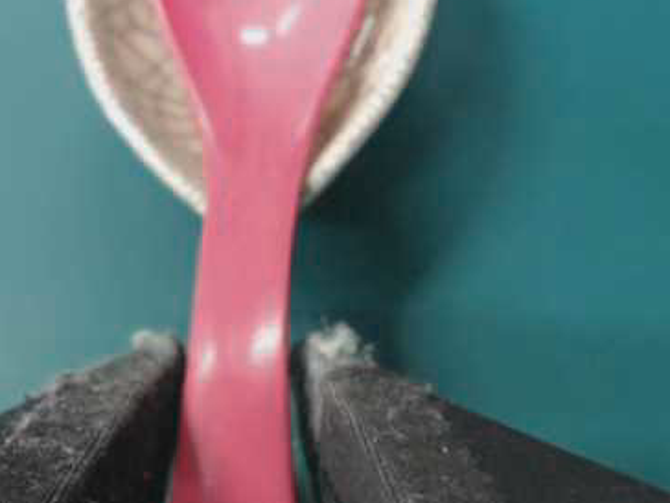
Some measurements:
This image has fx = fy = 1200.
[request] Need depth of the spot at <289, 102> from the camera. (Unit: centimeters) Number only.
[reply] 18.9
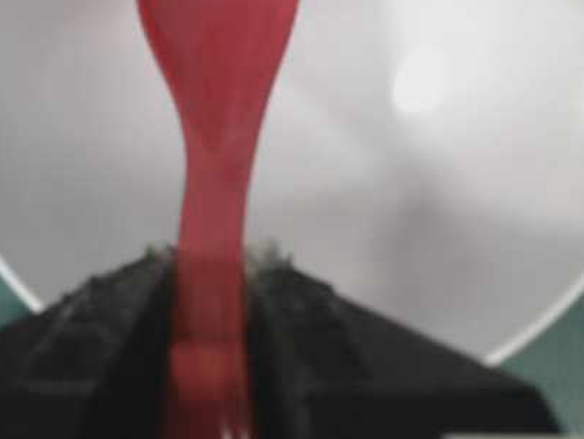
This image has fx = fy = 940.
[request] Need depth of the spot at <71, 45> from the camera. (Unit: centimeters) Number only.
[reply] 22.4
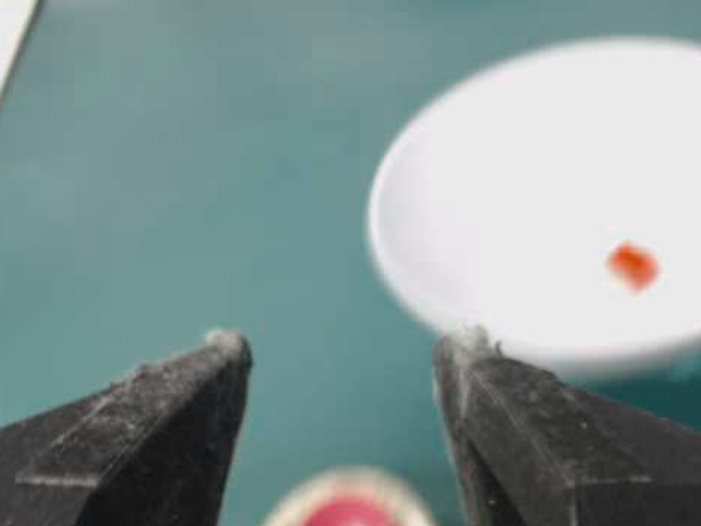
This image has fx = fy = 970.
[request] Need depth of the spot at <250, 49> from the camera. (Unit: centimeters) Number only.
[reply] 59.9
